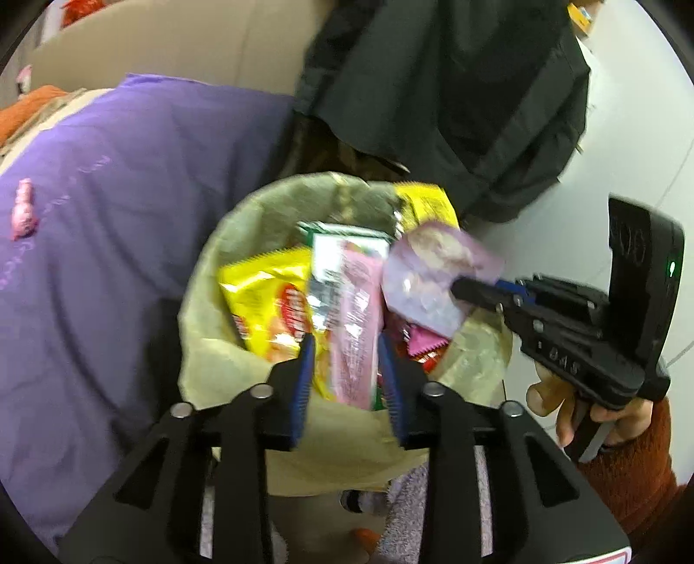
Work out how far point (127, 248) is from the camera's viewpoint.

17.4 centimeters.

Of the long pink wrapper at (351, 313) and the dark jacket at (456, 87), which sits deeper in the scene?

The dark jacket.

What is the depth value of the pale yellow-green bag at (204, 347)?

11.5 centimeters.

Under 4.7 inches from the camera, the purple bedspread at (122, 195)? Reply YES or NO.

NO.

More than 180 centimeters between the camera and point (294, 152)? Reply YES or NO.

NO.

